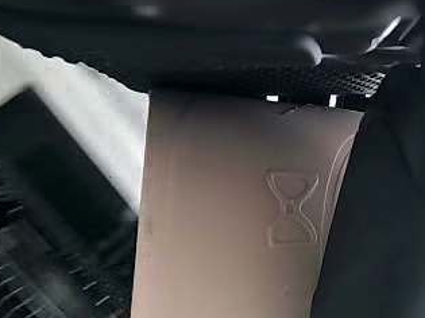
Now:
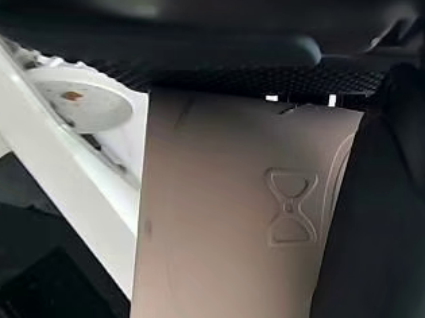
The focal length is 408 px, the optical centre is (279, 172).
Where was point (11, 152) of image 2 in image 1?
[33, 83]
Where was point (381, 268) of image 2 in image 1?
on the gripper
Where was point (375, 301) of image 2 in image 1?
on the gripper
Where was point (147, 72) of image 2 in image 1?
on the gripper
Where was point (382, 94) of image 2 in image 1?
on the gripper
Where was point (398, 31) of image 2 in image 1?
on the gripper
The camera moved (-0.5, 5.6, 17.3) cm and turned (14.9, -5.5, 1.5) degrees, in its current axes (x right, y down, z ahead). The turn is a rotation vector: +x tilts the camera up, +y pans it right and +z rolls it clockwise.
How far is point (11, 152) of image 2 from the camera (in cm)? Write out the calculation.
Same point in image 1: (33, 83)
Lens distortion: small
Without the rotation = (33, 83) rotated by (-14.9, 5.5, -1.5) degrees = (87, 198)
Shift in x = 87 - 11 = 76 px
Pixels from centre = 87 - 279 = -192 px
Depth = (focal length * move right - pixels from centre * move ahead) / shift = (408 * (-0.5) - (-192) * 17.3) / 76 = (-204 - (-3321.6)) / 76 = 3117.6 / 76 = 41.0 cm
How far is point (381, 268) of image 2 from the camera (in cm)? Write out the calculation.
Same point in image 1: it moves with the camera, so can't triangulate
Depth: about 6.8 cm
